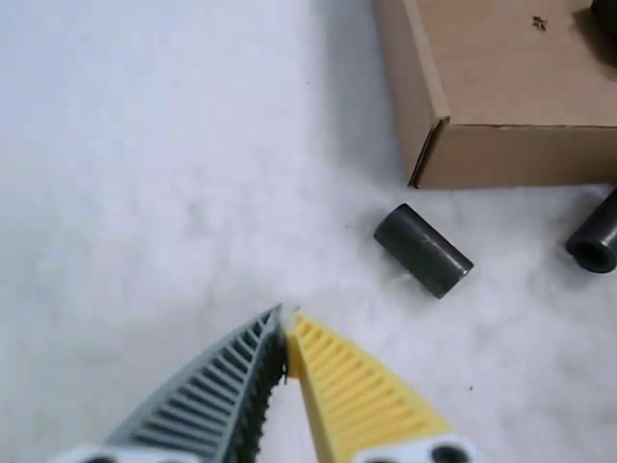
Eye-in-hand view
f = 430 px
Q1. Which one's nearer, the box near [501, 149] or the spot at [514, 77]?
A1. the box near [501, 149]

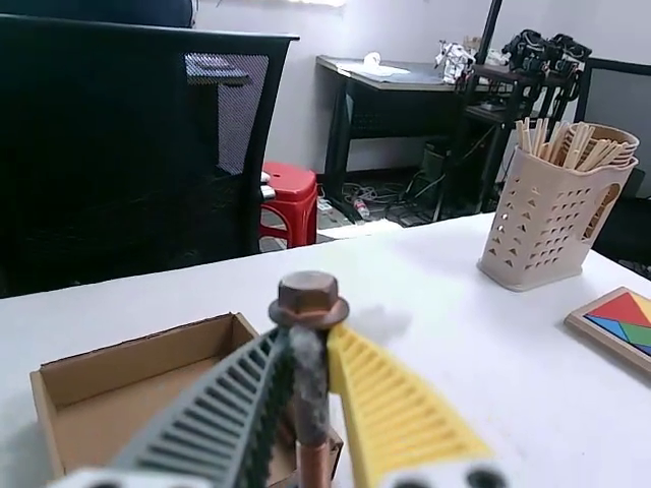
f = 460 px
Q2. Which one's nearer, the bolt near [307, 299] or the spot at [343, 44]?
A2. the bolt near [307, 299]

